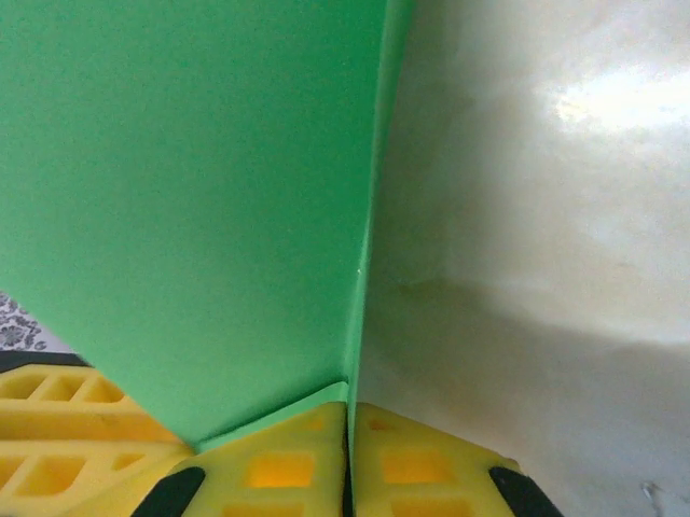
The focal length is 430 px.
depth to the green paper near (190, 142): 7 cm
tool-frame planar end effector move to the green paper near (190, 142): Left 3 cm and up 6 cm
